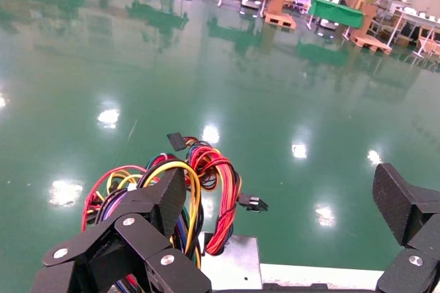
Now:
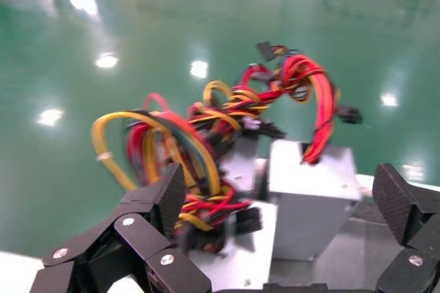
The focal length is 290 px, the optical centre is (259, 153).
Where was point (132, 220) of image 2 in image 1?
on the gripper
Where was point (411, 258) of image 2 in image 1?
on the gripper
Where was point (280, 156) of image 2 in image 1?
hidden
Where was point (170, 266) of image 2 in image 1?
on the gripper
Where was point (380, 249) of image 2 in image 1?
out of view
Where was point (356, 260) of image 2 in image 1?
out of view
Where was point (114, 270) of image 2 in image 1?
on the gripper
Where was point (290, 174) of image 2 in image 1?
hidden
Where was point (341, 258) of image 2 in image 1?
out of view
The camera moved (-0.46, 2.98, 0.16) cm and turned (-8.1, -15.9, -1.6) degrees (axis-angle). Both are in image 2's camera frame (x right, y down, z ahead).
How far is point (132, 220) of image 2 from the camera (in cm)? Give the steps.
In image 1: it moves with the camera, so can't triangulate
Estimated depth ≈ 9.8 cm
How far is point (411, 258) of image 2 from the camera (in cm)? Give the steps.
In image 1: it moves with the camera, so can't triangulate
Estimated depth ≈ 7.9 cm
